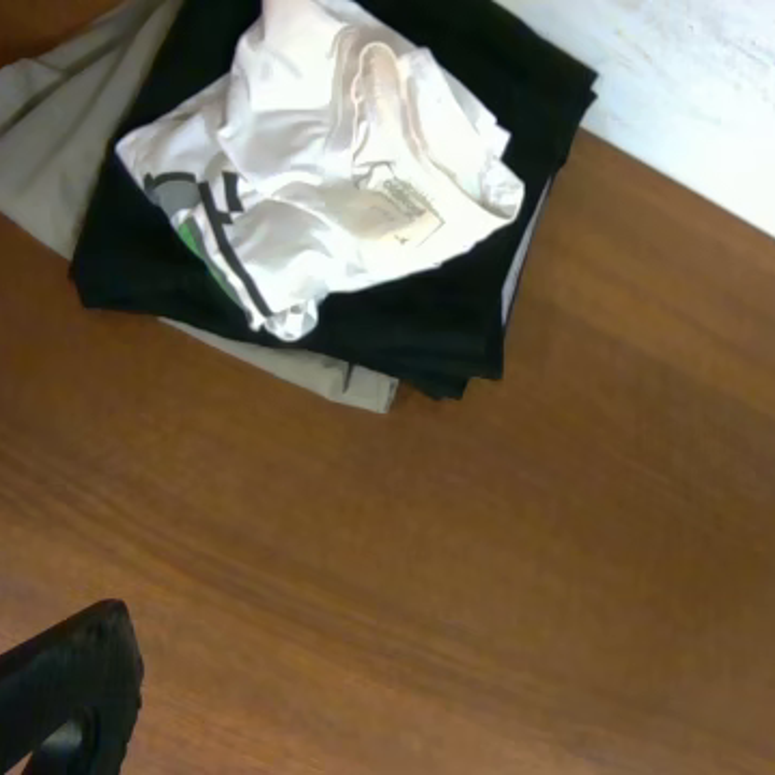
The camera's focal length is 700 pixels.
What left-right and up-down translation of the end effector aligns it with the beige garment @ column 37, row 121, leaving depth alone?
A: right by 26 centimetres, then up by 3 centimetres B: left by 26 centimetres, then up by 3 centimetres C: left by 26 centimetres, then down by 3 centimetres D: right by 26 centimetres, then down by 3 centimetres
B: left by 26 centimetres, then up by 3 centimetres
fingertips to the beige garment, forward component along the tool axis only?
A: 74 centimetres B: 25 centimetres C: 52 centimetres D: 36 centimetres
D: 36 centimetres
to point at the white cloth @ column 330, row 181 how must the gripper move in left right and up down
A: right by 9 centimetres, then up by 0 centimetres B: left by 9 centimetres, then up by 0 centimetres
B: left by 9 centimetres, then up by 0 centimetres
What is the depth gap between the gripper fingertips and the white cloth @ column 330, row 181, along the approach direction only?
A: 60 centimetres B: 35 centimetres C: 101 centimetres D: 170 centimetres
B: 35 centimetres
